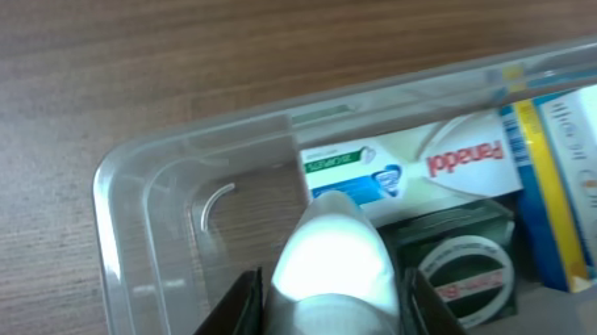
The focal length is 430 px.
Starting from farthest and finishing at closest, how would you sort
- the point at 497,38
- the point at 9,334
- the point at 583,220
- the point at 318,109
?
the point at 497,38
the point at 9,334
the point at 583,220
the point at 318,109

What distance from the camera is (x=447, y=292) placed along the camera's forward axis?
0.704 ft

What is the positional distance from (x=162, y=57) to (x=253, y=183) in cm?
9.7

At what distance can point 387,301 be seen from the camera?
0.09 meters

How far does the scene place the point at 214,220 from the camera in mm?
256

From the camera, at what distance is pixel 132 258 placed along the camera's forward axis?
168mm

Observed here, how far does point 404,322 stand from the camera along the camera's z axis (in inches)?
3.50

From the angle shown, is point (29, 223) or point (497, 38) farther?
point (497, 38)

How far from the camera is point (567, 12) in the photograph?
283 millimetres

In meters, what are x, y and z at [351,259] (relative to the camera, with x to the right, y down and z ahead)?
(0.011, 0.020, 0.091)

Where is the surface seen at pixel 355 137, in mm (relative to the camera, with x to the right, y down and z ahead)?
(32, -17, 234)

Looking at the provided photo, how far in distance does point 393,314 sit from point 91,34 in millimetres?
258

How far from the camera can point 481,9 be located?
0.921 ft

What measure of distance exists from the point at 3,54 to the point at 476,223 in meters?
0.29

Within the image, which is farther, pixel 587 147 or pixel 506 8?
pixel 506 8

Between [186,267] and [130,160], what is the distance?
0.363 ft

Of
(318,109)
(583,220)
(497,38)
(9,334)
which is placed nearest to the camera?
(318,109)

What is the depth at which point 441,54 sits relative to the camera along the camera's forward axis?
275 mm

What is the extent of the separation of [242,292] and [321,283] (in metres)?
0.02

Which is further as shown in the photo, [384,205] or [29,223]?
[29,223]

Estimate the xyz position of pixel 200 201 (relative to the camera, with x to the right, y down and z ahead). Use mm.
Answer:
(-57, 20, 257)

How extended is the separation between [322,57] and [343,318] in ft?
0.70

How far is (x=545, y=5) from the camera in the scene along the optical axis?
11.13 inches
